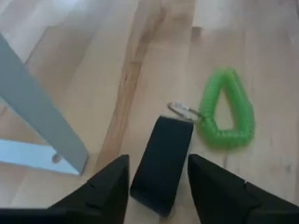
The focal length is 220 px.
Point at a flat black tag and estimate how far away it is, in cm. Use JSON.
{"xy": [164, 149], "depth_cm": 11.3}
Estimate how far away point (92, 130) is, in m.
0.15
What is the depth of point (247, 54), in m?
0.17
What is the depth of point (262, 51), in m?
0.17
